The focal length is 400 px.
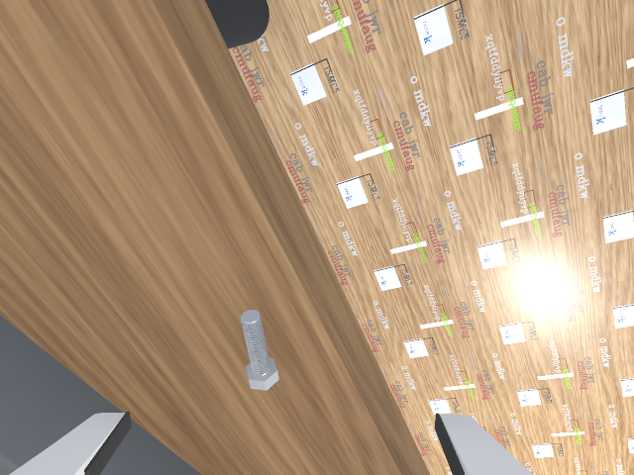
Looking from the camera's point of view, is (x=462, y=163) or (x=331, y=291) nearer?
(x=331, y=291)

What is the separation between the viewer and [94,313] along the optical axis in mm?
135

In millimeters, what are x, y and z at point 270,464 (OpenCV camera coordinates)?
(-19, 94, 164)

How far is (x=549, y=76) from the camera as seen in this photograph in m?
0.607

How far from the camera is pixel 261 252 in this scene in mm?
109

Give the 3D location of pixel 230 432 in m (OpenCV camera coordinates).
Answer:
(-0.035, 0.078, 0.158)

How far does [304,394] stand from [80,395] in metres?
0.091

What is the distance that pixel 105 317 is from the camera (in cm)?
13.5

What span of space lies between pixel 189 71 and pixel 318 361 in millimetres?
91

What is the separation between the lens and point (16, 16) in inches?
3.46

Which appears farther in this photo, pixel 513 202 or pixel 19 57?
pixel 513 202

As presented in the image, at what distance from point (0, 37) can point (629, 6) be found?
732mm

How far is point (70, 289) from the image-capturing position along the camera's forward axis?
13.1cm

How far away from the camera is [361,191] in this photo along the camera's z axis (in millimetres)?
763

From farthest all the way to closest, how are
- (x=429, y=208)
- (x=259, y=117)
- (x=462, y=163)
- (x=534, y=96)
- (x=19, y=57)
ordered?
(x=429, y=208)
(x=462, y=163)
(x=534, y=96)
(x=259, y=117)
(x=19, y=57)

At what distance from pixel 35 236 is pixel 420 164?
66.6cm

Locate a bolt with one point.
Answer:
[258,352]

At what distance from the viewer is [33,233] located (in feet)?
0.398
